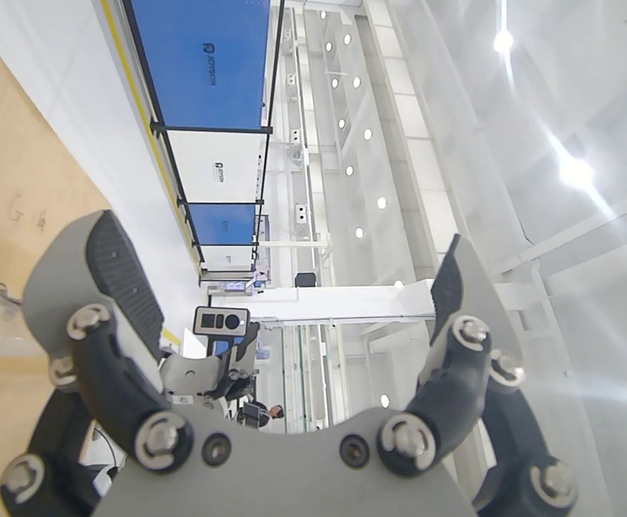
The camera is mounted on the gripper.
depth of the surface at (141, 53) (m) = 2.16
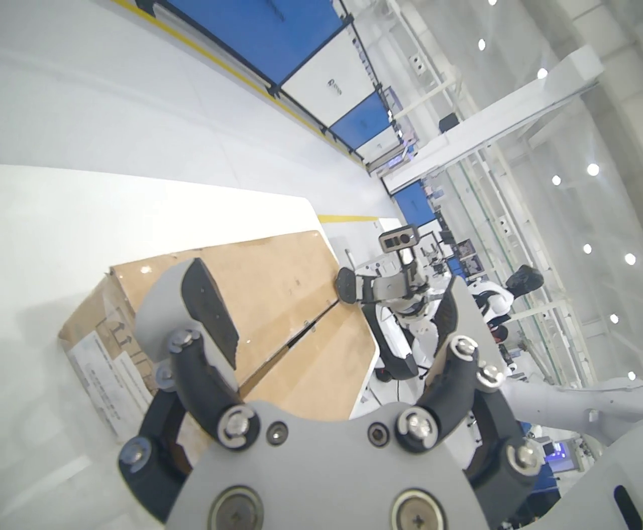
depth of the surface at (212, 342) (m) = 0.08
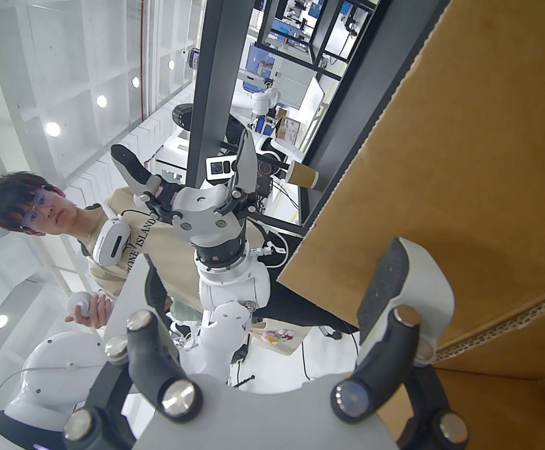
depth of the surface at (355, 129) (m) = 0.50
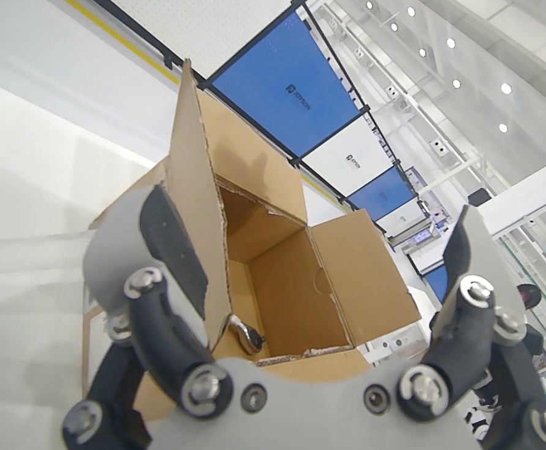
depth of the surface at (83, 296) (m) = 0.36
